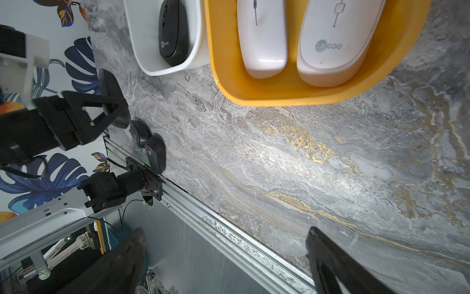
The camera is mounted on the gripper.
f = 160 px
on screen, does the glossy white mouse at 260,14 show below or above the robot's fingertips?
Above.
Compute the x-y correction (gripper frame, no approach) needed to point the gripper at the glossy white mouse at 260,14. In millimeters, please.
Right 32 mm; up 124 mm.
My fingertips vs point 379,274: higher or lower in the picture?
Higher.
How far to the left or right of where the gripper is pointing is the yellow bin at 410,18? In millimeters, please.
Right 104 mm.
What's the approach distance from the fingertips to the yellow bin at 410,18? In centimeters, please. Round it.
5 cm.
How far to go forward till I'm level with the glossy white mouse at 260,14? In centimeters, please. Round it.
15 cm.
